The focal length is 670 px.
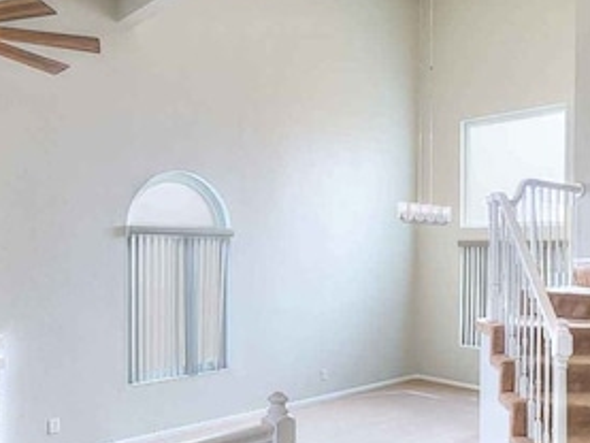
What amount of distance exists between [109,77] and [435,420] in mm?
4316

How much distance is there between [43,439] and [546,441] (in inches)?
154

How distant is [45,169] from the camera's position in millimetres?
5443

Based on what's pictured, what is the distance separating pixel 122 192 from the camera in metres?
5.85

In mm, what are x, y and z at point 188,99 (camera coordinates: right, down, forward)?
(-967, -1113, 6290)

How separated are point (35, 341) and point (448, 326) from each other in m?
4.60

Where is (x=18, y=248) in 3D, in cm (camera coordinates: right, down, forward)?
(-213, 22, 530)

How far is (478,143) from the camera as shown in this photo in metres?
7.71

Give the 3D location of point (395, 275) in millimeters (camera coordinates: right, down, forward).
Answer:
(1229, 672, 8072)

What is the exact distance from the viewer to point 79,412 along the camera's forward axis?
18.1 feet

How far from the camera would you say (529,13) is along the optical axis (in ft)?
23.3

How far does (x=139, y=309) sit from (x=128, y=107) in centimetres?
175

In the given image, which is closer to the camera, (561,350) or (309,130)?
(561,350)

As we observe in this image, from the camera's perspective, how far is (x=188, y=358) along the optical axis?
626 centimetres

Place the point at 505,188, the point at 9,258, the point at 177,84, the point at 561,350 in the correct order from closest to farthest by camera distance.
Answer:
the point at 561,350 < the point at 9,258 < the point at 177,84 < the point at 505,188

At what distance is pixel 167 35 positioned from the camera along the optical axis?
6.18 m

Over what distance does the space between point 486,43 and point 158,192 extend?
405cm

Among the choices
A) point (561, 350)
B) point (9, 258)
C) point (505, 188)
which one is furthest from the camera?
point (505, 188)

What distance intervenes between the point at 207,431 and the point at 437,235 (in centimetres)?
360

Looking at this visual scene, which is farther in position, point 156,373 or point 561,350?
point 156,373

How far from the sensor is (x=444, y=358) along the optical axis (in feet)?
25.9

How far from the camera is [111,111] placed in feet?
19.0

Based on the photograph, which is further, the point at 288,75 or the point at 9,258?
the point at 288,75
